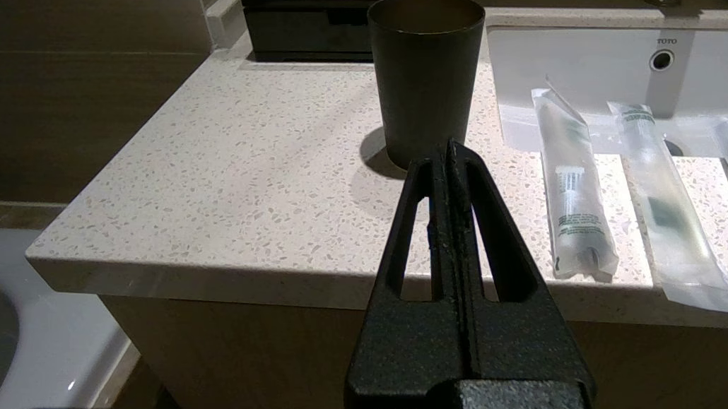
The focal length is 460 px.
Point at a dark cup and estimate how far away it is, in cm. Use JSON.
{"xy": [415, 37], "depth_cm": 28.1}
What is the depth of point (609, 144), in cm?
38.6
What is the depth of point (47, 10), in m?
0.53
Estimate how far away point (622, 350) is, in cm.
32.5
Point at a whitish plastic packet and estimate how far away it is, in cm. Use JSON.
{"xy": [688, 274], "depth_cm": 26.3}
